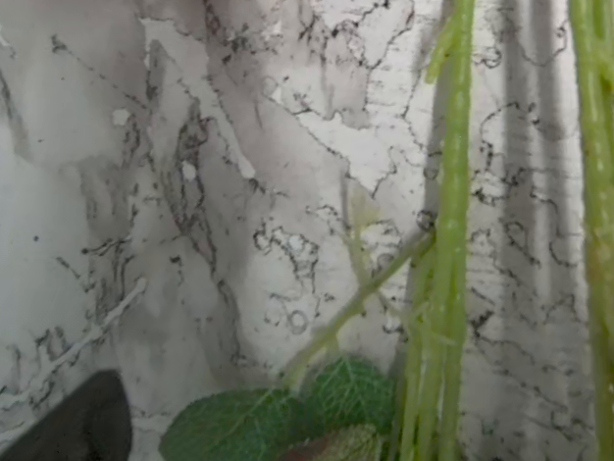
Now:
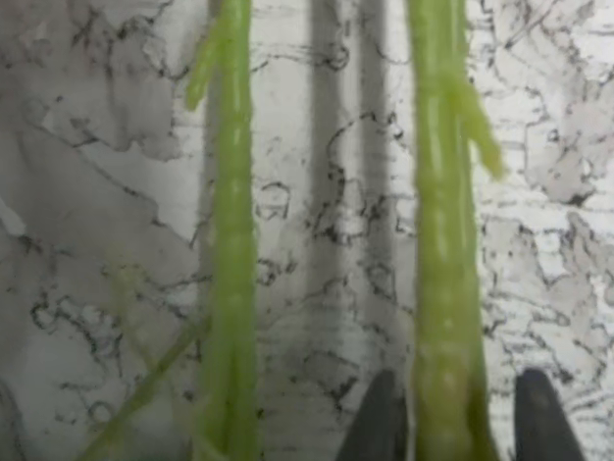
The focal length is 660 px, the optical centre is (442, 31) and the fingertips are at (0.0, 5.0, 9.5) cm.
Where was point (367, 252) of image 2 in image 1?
[506, 211]
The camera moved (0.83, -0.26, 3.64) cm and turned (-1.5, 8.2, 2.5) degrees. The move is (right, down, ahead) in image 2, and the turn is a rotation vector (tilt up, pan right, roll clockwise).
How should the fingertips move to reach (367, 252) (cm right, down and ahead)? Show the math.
Match in image 1: (506, 211)
Lens distortion: small
Without the rotation = (506, 211) rotated by (1.5, -8.2, -2.5) degrees = (419, 191)
Shift in y = 191 - 252 = -61 px
Pixels from centre = 191 - 31 = 160 px
Depth = (focal length * move down - pixels from centre * move ahead) / shift = (660 * (-0.26) - 160 * 3.64) / (-61) = (-171.6 - 582.4) / (-61) = -754 / (-61) = 12.4 cm
Right of the camera: about -1.4 cm
Down from the camera: about 3.9 cm
Offset = (right, down, depth) - fingertips = (-1.4, 3.9, 12.4) - (0.0, 5.0, 9.5) = (-1.4, -1.1, 2.9) cm
Between the fingers? no
